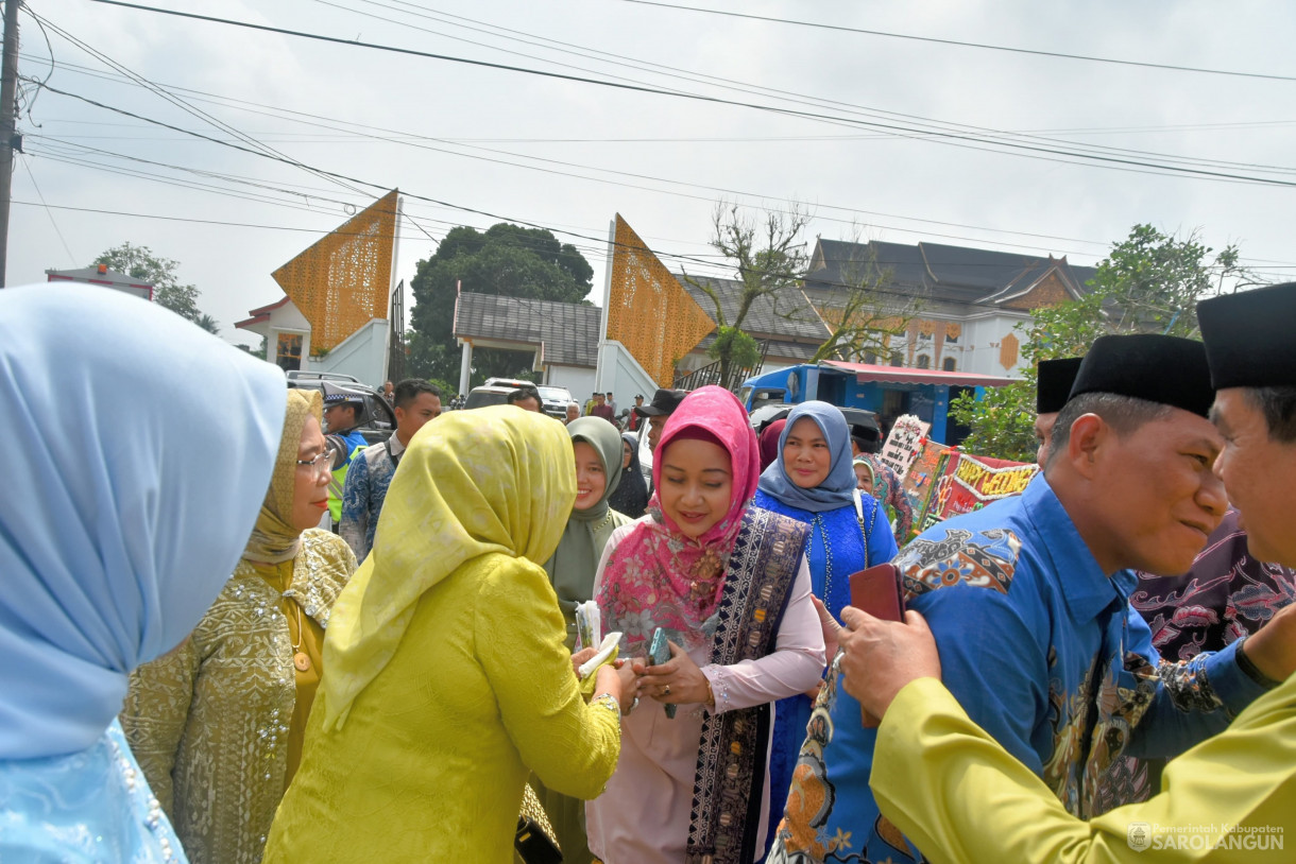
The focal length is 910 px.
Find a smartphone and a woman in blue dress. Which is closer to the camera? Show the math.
Smartphone: pixel (876, 604), depth ≈ 94.7 cm
Woman in blue dress: pixel (826, 553), depth ≈ 199.0 cm
Comparison: 94.7 < 199.0
Closer: smartphone
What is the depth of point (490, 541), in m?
1.059
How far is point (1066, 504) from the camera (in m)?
0.993
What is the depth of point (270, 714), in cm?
127.7
